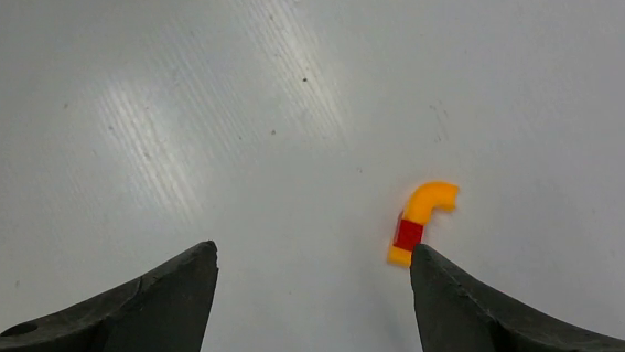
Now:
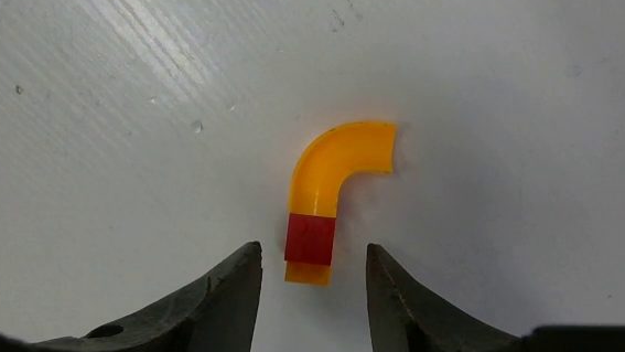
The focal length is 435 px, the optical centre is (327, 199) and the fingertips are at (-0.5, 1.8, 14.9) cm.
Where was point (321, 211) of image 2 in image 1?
[419, 220]
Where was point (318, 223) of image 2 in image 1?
[416, 227]
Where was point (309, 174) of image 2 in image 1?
[416, 201]
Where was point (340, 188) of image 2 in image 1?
[430, 211]
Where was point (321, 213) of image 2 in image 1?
[419, 221]
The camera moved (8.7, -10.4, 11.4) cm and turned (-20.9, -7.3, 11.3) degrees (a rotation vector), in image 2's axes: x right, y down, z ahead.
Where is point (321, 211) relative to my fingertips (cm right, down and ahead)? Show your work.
In image 1: (419, 220)
Lens distortion: small
With the camera's turn undone = (419, 220) rotated by (20.9, 7.3, -11.3) degrees = (472, 28)
Shift in y = 28 - 211 = -183 px
Pixels from centre = 28 - 199 = -171 px
Depth = (focal length * move down - pixels from centre * move ahead) / shift = (435 * (-10.4) - (-171) * 11.4) / (-183) = (-4524 - (-1949.4)) / (-183) = -2574.6 / (-183) = 14.1 cm
Right of the camera = (x - centre x) * depth / focal length = (321 - 327) * 14.1 / 435 = -0.2 cm
Down from the camera = (y - centre y) * depth / focal length = (211 - 199) * 14.1 / 435 = 0.4 cm
Offset = (right, down, depth) - fingertips = (-0.2, 0.4, 14.1) - (-0.5, 1.8, 14.9) = (0.3, -1.4, -0.8) cm
Is that point where the fingertips would close? maybe
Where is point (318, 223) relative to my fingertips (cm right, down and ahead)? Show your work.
In image 1: (416, 227)
Lens distortion: small
With the camera's turn undone = (416, 227) rotated by (20.9, 7.3, -11.3) degrees = (470, 37)
Shift in y = 37 - 223 = -186 px
Pixels from centre = 37 - 199 = -162 px
Depth = (focal length * move down - pixels from centre * move ahead) / shift = (435 * (-10.4) - (-162) * 11.4) / (-186) = (-4524 - (-1846.8)) / (-186) = -2677.2 / (-186) = 14.4 cm
Right of the camera = (x - centre x) * depth / focal length = (318 - 327) * 14.4 / 435 = -0.3 cm
Down from the camera = (y - centre y) * depth / focal length = (223 - 199) * 14.4 / 435 = 0.8 cm
Offset = (right, down, depth) - fingertips = (-0.3, 0.8, 14.4) - (-0.5, 1.8, 14.9) = (0.2, -1.0, -0.5) cm
Is that point where the fingertips would close? maybe
